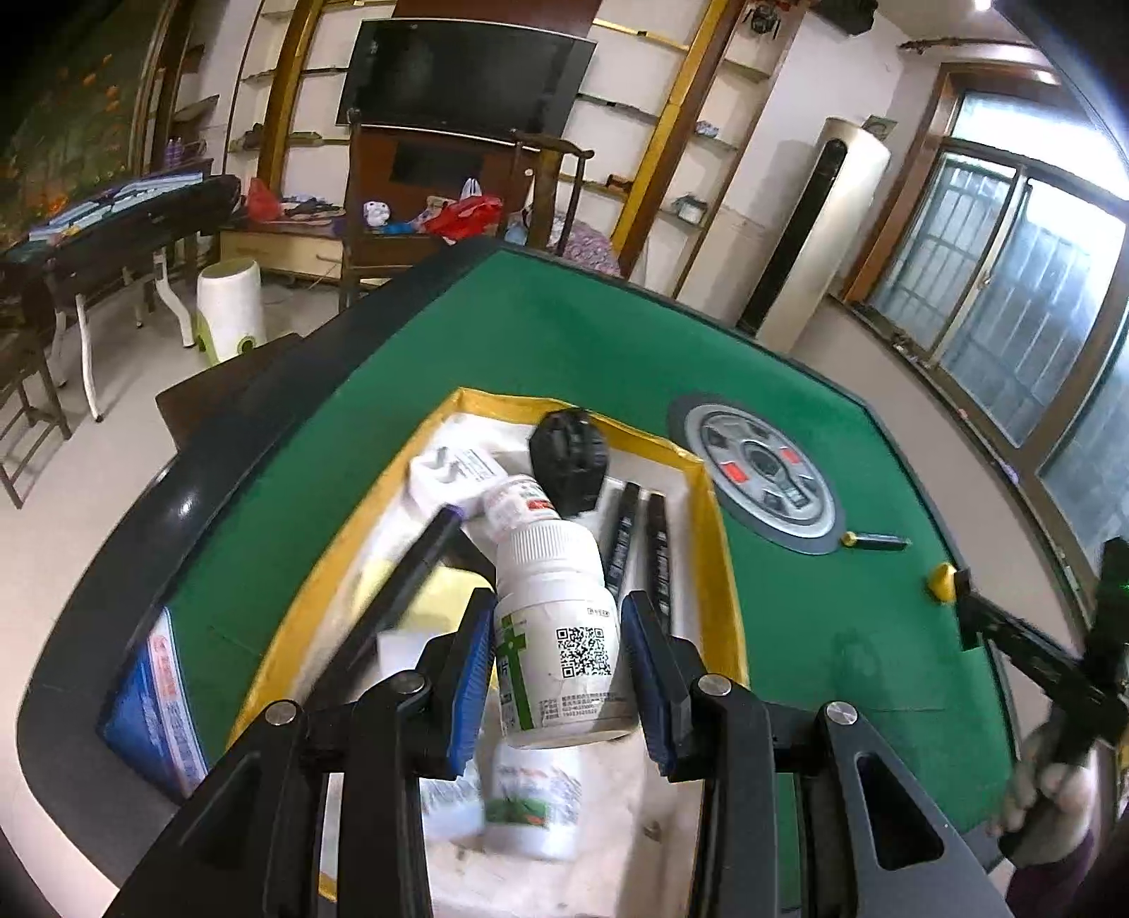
need width of the white pill bottle at (x=562, y=661)
Options: 9 millimeters | 31 millimeters | 13 millimeters | 20 millimeters
Answer: 31 millimeters
Quick one: depth of the white pill bottle at (x=562, y=661)?
Options: 130 millimeters | 92 millimeters
Answer: 92 millimeters
